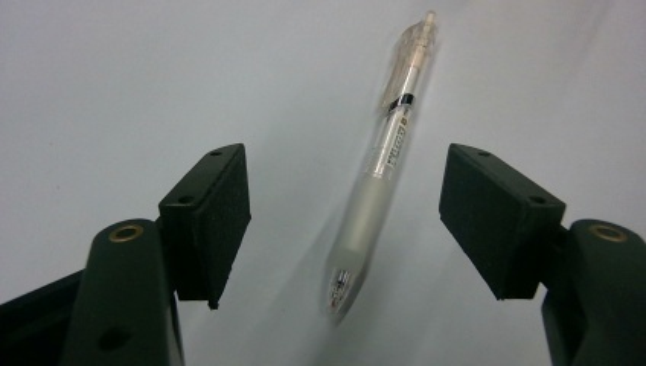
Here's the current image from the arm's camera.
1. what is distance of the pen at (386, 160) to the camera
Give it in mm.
147
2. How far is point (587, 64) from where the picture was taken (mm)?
156
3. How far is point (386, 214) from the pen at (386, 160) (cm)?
2.4
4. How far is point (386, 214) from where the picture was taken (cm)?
13.9
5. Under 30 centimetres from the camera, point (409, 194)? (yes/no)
yes
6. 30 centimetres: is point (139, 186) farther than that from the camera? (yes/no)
no
